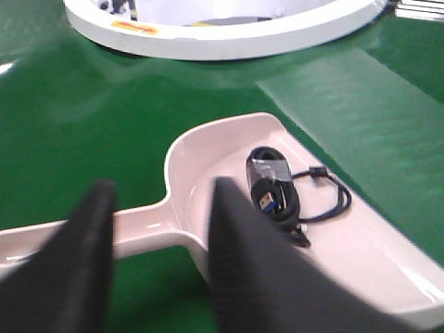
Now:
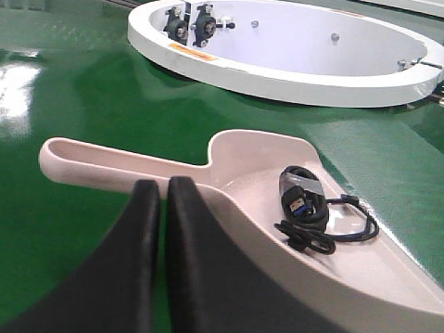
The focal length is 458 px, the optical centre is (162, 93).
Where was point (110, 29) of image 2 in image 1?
[48, 9]
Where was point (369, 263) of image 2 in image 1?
[346, 240]
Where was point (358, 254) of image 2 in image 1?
[335, 232]
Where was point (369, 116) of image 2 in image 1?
[327, 51]
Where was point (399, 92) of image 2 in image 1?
[353, 17]
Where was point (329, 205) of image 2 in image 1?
[299, 182]
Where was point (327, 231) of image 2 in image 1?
[301, 212]
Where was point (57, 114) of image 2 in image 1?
[8, 140]
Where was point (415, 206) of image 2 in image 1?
[384, 153]
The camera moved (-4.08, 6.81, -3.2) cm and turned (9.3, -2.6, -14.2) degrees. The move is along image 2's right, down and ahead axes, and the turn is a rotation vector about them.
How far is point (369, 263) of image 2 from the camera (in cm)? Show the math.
Match in image 1: (346, 240)
Lens distortion: small
With the camera's turn undone = (346, 240) rotated by (-9.3, 2.6, 14.2) degrees = (330, 379)
Parallax in y = 379 - 263 = 116 px
Pixels from centre = 379 - 93 = 286 px
Depth = (focal length * move down - pixels from centre * move ahead) / parallax = (458 * 6.81 - 286 * (-3.2)) / 116 = (3118.98 - (-915.2)) / 116 = 4034.18 / 116 = 34.8 cm
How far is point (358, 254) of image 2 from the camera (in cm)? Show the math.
Match in image 1: (335, 232)
Lens distortion: small
With the camera's turn undone = (335, 232) rotated by (-9.3, 2.6, 14.2) degrees = (320, 367)
Parallax in y = 367 - 254 = 113 px
Pixels from centre = 367 - 93 = 274 px
Depth = (focal length * move down - pixels from centre * move ahead) / parallax = (458 * 6.81 - 274 * (-3.2)) / 113 = (3118.98 - (-876.8)) / 113 = 3995.78 / 113 = 35.4 cm
